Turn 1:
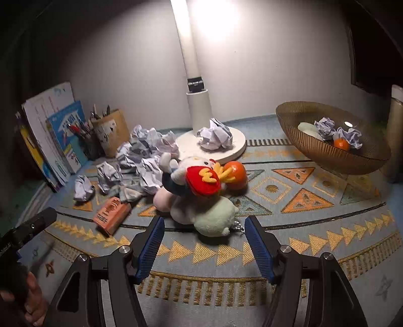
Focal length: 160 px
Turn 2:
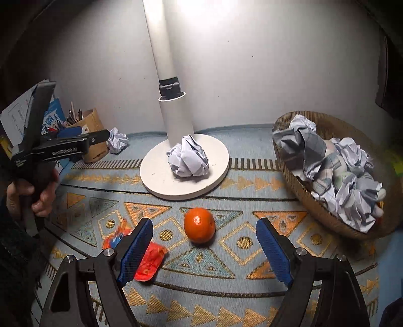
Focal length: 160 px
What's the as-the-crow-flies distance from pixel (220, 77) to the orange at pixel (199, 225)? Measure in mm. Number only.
254
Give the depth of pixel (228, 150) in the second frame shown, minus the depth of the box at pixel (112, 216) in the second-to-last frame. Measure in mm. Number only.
100
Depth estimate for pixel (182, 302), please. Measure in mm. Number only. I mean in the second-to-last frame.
116
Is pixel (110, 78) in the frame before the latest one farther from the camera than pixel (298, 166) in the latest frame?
Yes
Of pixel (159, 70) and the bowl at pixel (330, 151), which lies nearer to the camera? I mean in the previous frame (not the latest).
bowl at pixel (330, 151)
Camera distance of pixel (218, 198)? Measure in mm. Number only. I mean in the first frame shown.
174
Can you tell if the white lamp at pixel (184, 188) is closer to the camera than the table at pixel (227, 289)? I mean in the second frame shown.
No
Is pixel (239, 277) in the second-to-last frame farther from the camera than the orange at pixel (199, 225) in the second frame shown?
No
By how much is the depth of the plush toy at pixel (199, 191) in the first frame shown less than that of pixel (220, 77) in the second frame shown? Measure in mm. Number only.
90
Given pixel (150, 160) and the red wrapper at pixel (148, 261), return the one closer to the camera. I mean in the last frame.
red wrapper at pixel (148, 261)
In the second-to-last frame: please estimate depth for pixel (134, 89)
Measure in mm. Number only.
348
